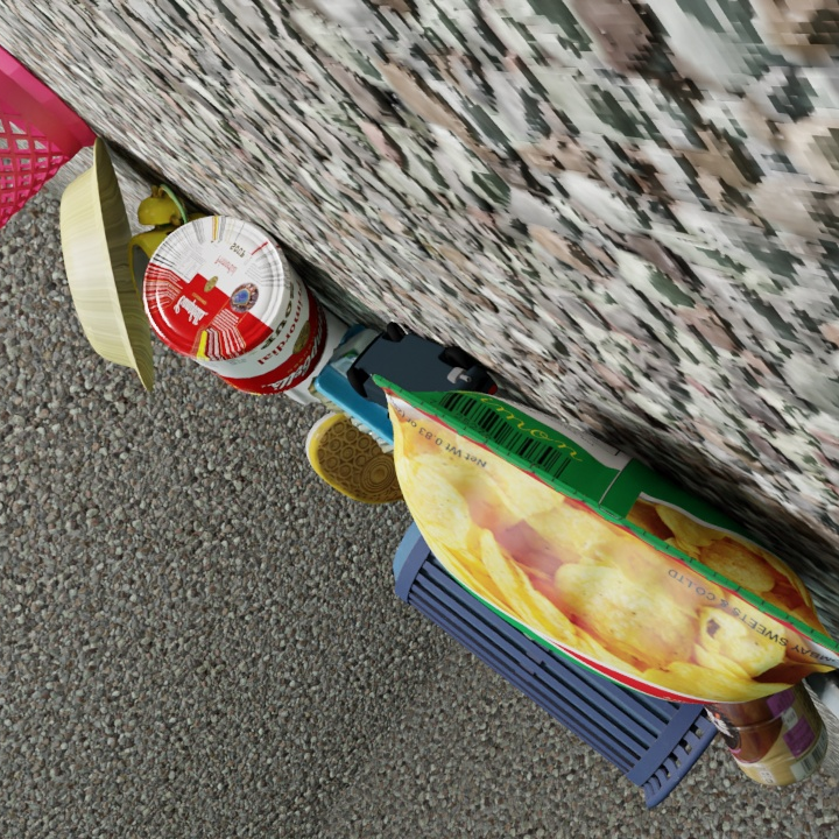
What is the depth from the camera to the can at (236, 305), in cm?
67.2
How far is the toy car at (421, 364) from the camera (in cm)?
56.7
